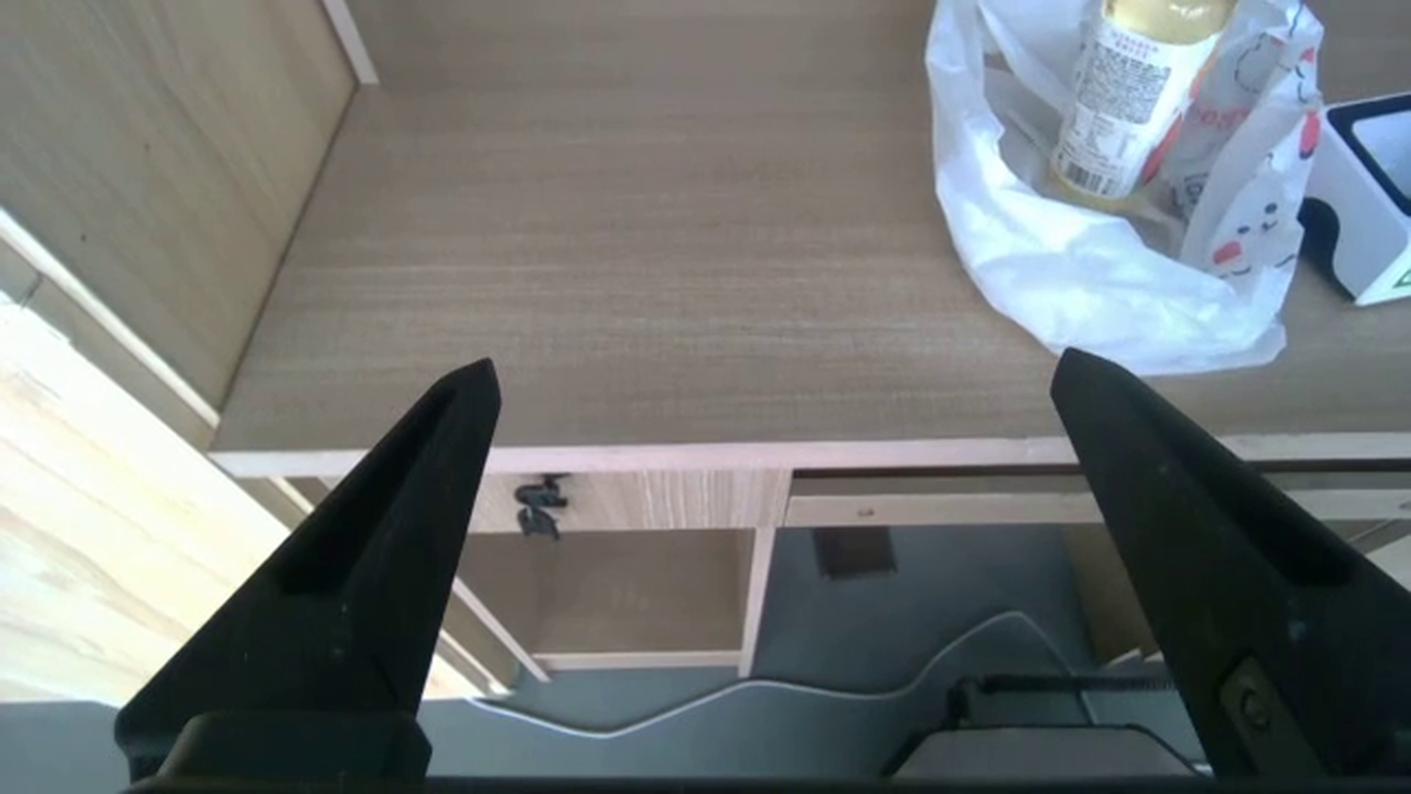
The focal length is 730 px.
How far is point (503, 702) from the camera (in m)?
0.951
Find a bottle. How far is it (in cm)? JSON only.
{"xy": [1136, 89], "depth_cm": 40.0}
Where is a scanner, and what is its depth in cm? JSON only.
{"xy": [1368, 221], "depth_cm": 40.4}
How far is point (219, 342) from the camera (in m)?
0.382
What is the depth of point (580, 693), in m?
0.956
